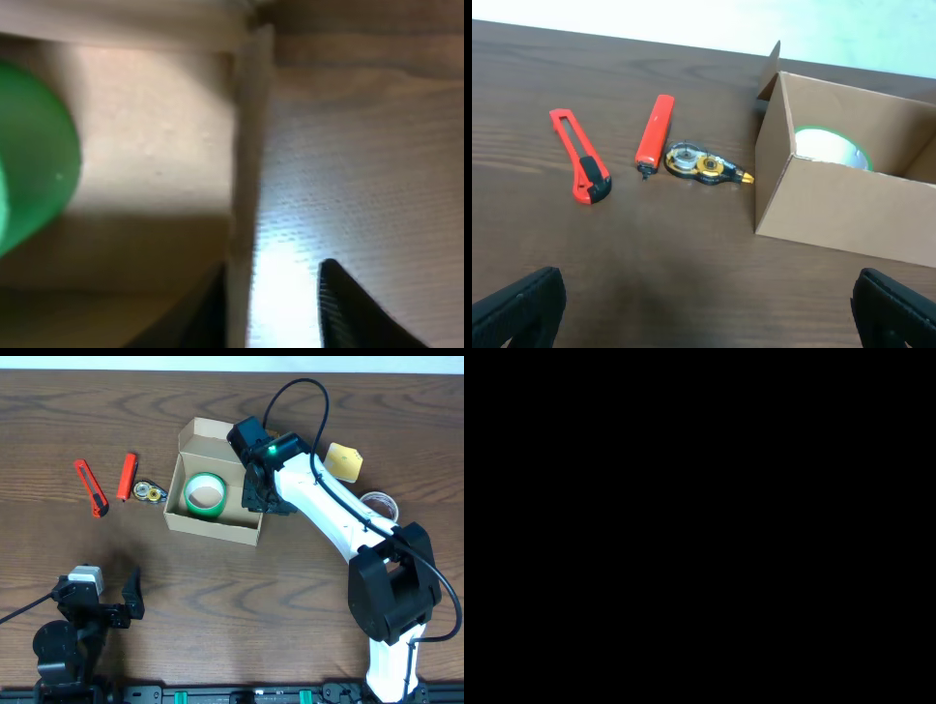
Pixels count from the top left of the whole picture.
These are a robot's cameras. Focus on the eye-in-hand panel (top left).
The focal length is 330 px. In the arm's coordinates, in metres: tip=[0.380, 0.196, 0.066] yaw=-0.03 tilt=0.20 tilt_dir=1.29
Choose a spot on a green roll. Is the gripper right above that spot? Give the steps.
Green roll: at (14, 156)
Spot straight below the gripper: (266, 197)
Offset right in the picture ≈ -0.095 m
Offset up in the picture ≈ 0.030 m
Picture right, in the arm's axes = (cos(yaw), sin(yaw)) = (cos(-0.03), sin(-0.03)) = (1.000, -0.030)
Picture up, in the arm's axes = (-sin(yaw), cos(yaw)) = (0.030, 1.000)
Move = offset right × picture right + offset up × picture up = -0.095 × (1.000, -0.030) + 0.030 × (0.030, 1.000) = (-0.094, 0.033) m
Goal = tip + move = (0.380, 0.196) + (-0.094, 0.033) = (0.286, 0.229) m
Distance to move = √((-0.094)² + 0.033²) = 0.100 m
Lined up (within 0.02 m)? 0.100 ≥ 0.02, so no
